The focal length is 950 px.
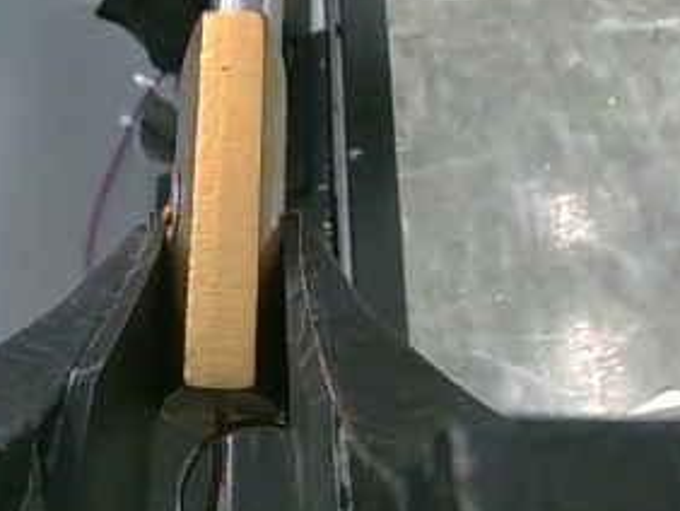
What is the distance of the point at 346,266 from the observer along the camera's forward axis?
518 millimetres

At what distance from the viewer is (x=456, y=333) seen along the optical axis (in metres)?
0.466

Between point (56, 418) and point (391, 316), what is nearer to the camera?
point (56, 418)

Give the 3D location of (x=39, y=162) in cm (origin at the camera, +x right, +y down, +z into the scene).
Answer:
(-22.4, -6.9, 69.1)

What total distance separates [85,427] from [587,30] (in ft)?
1.486

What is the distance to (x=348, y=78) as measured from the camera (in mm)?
571

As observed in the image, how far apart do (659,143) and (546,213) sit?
0.199 ft

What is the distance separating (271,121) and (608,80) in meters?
0.379

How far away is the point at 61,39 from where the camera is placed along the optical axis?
74.3 cm

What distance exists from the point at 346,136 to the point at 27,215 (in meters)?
0.261

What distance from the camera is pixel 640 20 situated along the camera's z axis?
18.82 inches

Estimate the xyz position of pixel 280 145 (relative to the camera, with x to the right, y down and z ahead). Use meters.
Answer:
(-0.008, -0.016, 0.134)

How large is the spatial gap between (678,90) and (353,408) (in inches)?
16.34

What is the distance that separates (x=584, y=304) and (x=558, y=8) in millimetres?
168

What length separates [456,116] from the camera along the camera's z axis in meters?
0.514

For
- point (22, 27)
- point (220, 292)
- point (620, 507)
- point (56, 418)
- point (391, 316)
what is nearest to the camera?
point (620, 507)

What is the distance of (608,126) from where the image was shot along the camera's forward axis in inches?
18.35

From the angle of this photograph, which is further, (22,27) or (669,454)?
(22,27)

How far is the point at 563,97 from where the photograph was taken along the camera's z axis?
48.5cm

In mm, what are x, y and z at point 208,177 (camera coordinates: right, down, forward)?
(-17, -10, 123)

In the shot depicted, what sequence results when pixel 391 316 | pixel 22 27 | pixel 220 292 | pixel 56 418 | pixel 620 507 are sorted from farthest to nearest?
pixel 22 27, pixel 391 316, pixel 220 292, pixel 56 418, pixel 620 507

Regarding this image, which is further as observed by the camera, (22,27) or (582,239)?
(22,27)

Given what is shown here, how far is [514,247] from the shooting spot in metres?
0.468
